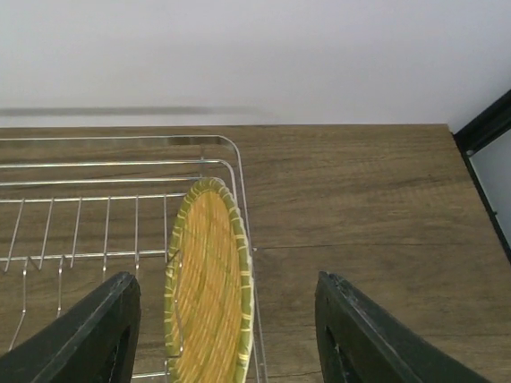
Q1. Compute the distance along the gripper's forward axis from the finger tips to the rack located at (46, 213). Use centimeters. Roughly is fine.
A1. Around 25cm to go.

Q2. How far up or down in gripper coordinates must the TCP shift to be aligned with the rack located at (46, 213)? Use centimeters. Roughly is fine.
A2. You'd move 14cm down.

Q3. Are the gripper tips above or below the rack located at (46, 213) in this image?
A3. In the image, the gripper tips are below the rack located at (46, 213).

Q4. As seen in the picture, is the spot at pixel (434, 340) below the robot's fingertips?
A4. Yes.

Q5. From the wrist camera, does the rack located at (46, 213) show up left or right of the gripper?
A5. The rack located at (46, 213)? left.

